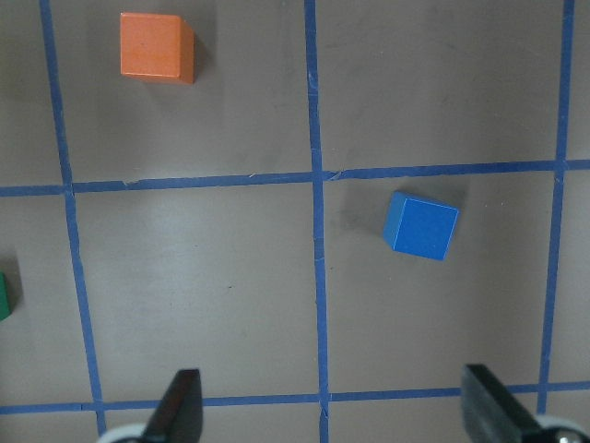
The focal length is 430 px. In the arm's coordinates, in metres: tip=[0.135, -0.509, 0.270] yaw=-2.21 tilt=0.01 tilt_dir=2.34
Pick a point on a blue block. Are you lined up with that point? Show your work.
Blue block: pixel (418, 228)
Where the gripper would land: (309, 246)
Offset right in the picture ≈ 0.095 m
Offset up in the picture ≈ 0.022 m
Picture right, in the arm's axes = (cos(yaw), sin(yaw)) = (cos(-2.21), sin(-2.21)) = (-0.597, -0.803)
Picture up, in the arm's axes = (-sin(yaw), cos(yaw)) = (0.803, -0.597)
Move = offset right × picture right + offset up × picture up = 0.095 × (-0.597, -0.803) + 0.022 × (0.803, -0.597) = (-0.039, -0.089) m
Goal = tip + move = (0.135, -0.509) + (-0.039, -0.089) = (0.096, -0.598) m
Distance to move = √((-0.039)² + (-0.089)²) = 0.097 m
Lined up (within 0.02 m)? 0.097 ≥ 0.02, so no
